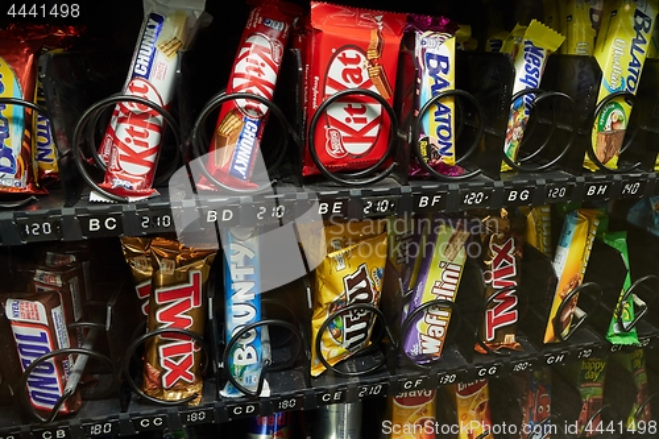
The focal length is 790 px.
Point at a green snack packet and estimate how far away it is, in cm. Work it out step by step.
Position in the image: (621, 303)
Opposite edges: (618, 232), (625, 344)
Span in the image = sqrt((625 - 618)^2 + (344 - 232)^2) = 112 px
Actual span: about 11.8 cm
Distance = focal length * actual span / span in the image = 790 * 11.8 / 112 = 83.2 cm
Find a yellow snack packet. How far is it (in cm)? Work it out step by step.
Position in the image: (526, 77)
Opposite edges: (506, 170), (537, 20)
Span in the image = sqrt((537 - 506)^2 + (170 - 20)^2) = 153 px
Actual span: about 14.1 cm
Distance = focal length * actual span / span in the image = 790 * 14.1 / 153 = 72.8 cm
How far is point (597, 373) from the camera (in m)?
0.911
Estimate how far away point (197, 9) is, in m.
0.649
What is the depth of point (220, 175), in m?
0.660
